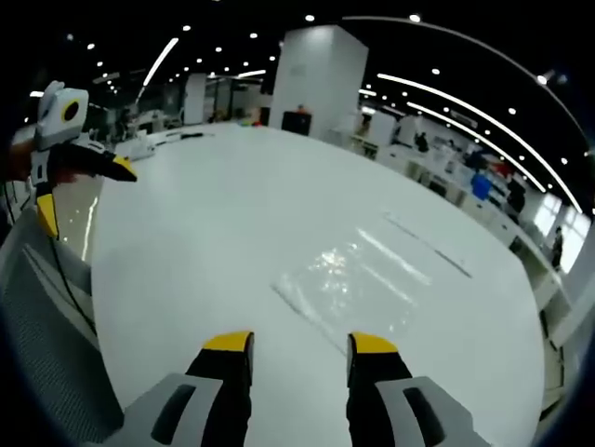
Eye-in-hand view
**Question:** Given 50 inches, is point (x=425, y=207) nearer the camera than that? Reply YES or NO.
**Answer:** YES

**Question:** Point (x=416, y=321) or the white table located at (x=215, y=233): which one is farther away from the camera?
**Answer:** The white table located at (x=215, y=233) is the farther one.

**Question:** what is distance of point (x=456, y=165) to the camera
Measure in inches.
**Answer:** That's 67.0 inches.

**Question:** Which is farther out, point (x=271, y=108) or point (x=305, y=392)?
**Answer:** point (x=271, y=108)

